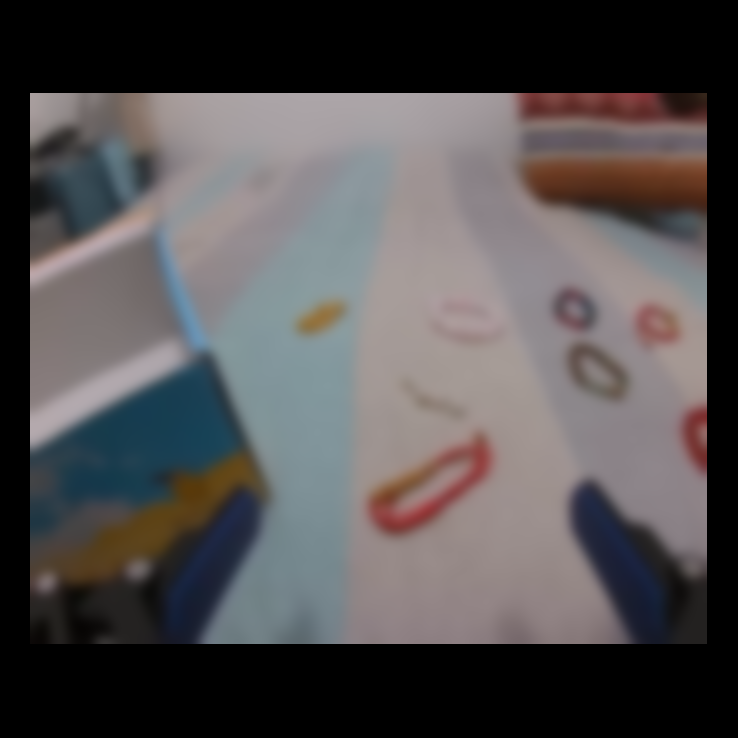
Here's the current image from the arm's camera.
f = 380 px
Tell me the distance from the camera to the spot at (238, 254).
56.2 cm
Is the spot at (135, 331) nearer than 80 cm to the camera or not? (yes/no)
Yes
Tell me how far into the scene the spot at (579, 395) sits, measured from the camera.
27.3 cm
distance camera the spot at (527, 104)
74.6 cm
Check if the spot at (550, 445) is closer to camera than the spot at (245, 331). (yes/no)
Yes
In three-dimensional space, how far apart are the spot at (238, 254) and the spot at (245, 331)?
25.5 cm
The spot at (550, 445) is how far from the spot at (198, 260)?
56.2 cm
